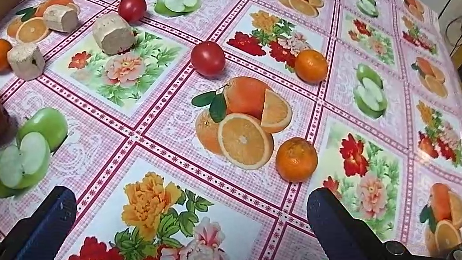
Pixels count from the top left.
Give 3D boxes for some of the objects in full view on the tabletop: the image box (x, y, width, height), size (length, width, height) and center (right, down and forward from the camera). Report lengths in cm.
1. orange tangerine: [275, 137, 43, 46], [2.9, 2.5, 2.5], [4.6, 2.4, 19.7] cm
2. red tomato: [191, 41, 34, 36], [2.6, 2.4, 2.2], [-2.0, -5.8, 23.3] cm

